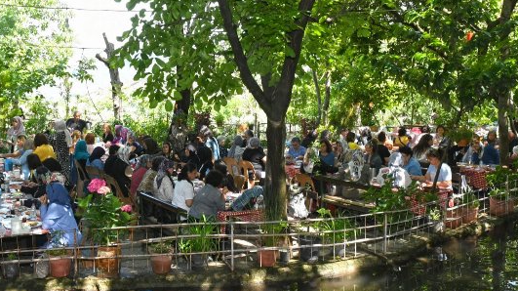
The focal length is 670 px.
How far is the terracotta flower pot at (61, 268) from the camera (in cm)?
893.8
